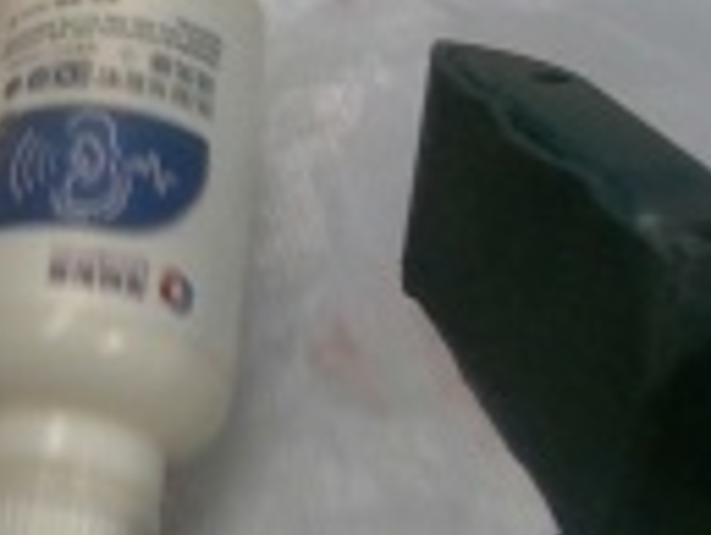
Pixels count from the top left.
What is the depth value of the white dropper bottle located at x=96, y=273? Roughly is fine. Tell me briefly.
Roughly 11 centimetres.
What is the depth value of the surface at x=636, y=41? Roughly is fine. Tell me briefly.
Roughly 18 centimetres.
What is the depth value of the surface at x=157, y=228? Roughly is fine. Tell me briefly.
Roughly 11 centimetres.
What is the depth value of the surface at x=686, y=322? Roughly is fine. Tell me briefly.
Roughly 8 centimetres.
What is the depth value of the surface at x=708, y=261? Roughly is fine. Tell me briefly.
Roughly 8 centimetres.
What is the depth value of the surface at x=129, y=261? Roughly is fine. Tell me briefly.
Roughly 11 centimetres.
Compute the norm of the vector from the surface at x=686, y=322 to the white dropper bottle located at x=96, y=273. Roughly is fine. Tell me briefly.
About 5 centimetres apart.
